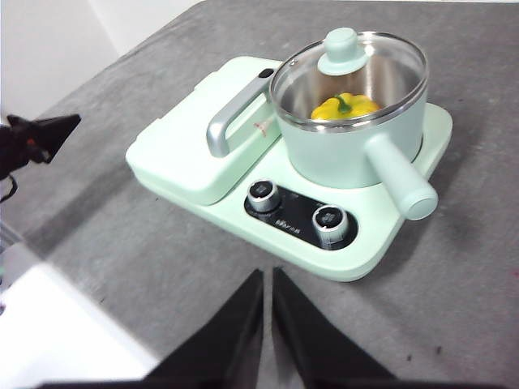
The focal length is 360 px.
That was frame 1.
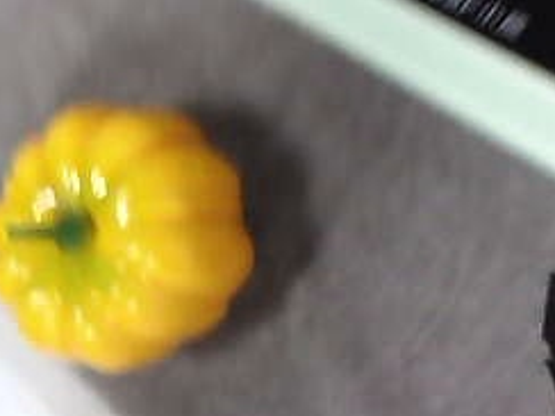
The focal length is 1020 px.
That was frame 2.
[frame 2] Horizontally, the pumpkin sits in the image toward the left.
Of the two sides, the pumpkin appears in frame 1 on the right.
